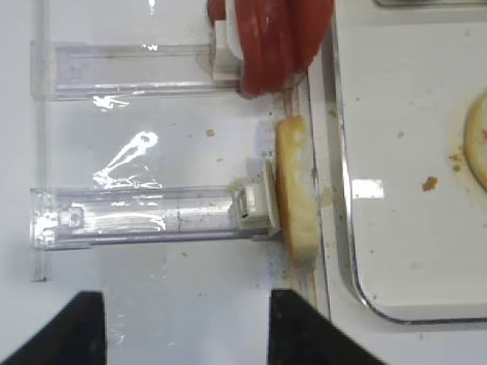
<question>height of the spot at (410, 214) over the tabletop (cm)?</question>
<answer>~0.0 centimeters</answer>
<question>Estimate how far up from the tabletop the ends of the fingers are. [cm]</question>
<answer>~20.3 centimeters</answer>
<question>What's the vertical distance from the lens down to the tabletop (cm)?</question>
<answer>~32.7 centimeters</answer>
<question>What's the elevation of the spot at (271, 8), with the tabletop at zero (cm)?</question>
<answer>~6.2 centimeters</answer>
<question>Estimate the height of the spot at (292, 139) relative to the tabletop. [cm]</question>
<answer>~8.3 centimeters</answer>
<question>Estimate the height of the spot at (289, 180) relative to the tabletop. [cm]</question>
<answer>~8.2 centimeters</answer>
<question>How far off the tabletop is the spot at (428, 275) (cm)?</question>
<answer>~0.0 centimeters</answer>
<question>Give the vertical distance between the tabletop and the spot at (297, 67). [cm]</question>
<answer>~4.2 centimeters</answer>
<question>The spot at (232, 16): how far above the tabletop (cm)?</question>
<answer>~5.3 centimeters</answer>
